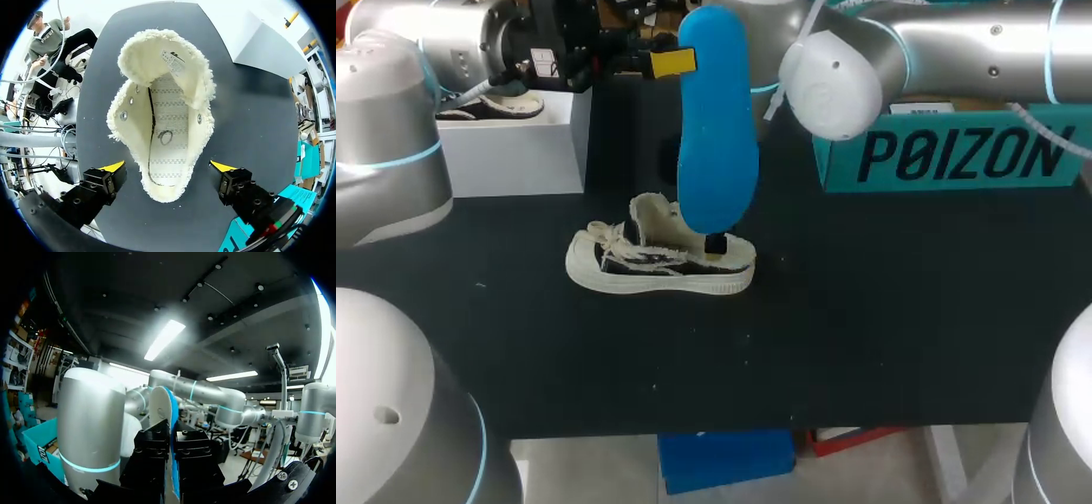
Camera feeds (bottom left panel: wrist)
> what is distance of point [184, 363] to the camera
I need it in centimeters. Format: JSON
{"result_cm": 433.4}
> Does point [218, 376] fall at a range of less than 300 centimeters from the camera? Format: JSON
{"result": false}
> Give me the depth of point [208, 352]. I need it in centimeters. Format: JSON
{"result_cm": 308.7}
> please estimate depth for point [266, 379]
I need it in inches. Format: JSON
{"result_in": 141.5}
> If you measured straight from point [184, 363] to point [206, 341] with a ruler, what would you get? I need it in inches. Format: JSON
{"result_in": 73.6}
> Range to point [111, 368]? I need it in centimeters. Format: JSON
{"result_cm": 469.7}
